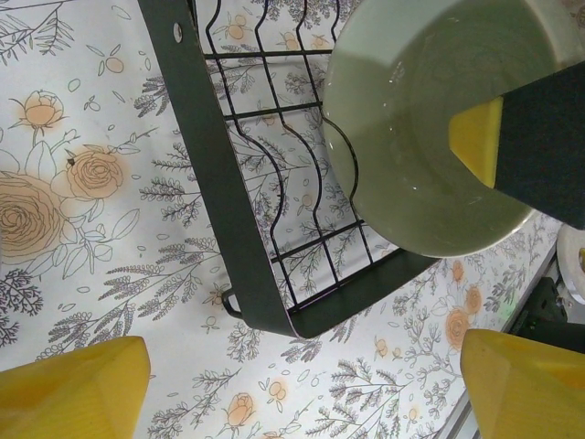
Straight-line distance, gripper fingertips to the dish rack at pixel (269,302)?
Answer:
Approx. 7.5 cm
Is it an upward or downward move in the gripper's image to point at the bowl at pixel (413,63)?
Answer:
Up
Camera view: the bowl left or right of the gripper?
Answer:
Right
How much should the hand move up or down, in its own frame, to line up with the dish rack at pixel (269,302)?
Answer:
Down 3.6 cm
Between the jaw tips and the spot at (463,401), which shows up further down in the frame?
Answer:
The spot at (463,401)
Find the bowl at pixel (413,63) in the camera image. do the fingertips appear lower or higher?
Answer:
Lower
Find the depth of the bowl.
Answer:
Approx. 22.4 cm
